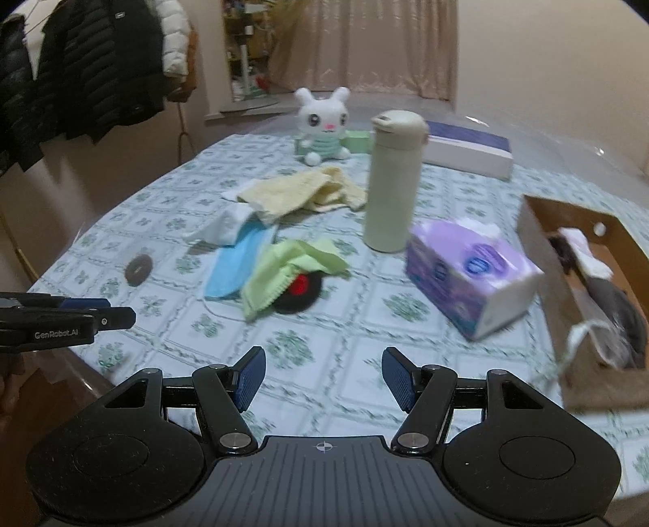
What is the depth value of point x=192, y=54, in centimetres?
~99.5 centimetres
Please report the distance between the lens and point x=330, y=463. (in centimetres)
~5.1 centimetres
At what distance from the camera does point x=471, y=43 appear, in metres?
~0.947 metres
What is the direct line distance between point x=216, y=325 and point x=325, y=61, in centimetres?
~227.4 centimetres
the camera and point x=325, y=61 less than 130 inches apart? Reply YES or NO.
YES
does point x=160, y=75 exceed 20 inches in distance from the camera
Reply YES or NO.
YES
